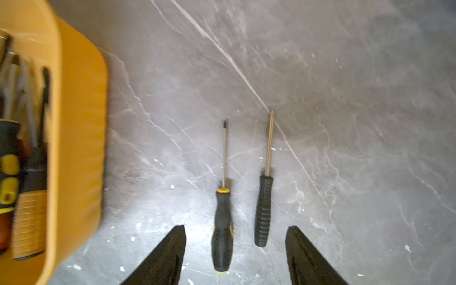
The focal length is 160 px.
Would the tool's pointing direction hit within 3 centimetres of the black-and-yellow screwdriver at (222,234)? Reply YES or NO. NO.
From the jaws, how far left or right is the box at (81,123) (cm)? Left by 14 centimetres.
How far must the jaws travel forward to reach the level of the box at (81,123) (cm)? 7 centimetres.
